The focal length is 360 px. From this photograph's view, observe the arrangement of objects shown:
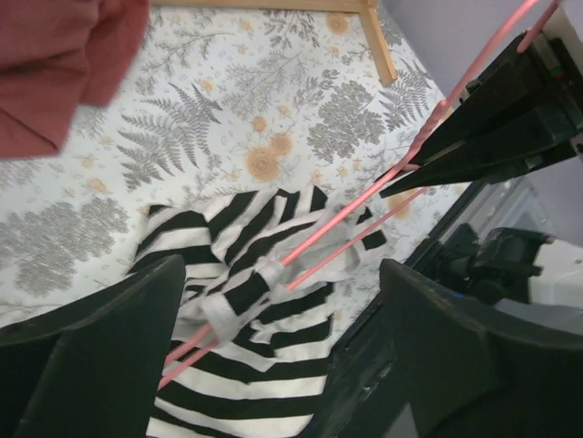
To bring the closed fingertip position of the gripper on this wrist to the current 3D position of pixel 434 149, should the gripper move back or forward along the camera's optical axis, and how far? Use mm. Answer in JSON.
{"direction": "forward", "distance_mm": 92}

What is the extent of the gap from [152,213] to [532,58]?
13.45 inches

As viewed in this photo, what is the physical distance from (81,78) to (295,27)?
306 millimetres

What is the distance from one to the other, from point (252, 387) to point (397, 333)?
0.982 feet

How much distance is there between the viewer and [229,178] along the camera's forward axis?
440mm

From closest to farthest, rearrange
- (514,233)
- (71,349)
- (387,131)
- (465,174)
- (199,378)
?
1. (71,349)
2. (465,174)
3. (199,378)
4. (514,233)
5. (387,131)

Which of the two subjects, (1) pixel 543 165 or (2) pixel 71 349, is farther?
(1) pixel 543 165

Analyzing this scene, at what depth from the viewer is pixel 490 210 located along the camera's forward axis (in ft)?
2.032

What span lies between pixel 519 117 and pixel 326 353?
312 mm

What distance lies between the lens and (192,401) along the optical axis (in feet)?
1.106

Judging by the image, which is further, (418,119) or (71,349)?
(418,119)

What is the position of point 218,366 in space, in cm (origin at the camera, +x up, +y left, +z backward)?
(-14.3, 6.6, -35.3)

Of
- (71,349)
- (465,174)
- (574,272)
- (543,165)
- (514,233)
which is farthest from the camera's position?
(514,233)

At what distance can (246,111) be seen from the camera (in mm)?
467

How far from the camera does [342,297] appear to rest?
1.545 feet

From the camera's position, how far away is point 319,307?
424 millimetres

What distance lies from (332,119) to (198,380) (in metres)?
0.381

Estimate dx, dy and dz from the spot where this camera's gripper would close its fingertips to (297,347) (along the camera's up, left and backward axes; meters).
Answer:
(-0.129, -0.017, -0.271)

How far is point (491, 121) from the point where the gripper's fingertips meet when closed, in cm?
16.1

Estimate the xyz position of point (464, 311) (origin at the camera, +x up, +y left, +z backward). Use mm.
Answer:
(-22, -44, -88)

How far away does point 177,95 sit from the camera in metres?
0.435

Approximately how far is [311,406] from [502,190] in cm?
51.4

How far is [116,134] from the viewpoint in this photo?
1.306 feet

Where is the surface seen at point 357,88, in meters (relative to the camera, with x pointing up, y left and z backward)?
(0.206, -0.113, -0.551)

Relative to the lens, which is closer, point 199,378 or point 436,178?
point 436,178

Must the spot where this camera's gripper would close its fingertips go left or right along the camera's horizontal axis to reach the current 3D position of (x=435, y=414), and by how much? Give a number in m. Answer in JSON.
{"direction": "right", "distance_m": 0.042}

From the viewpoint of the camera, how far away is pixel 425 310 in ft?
0.330
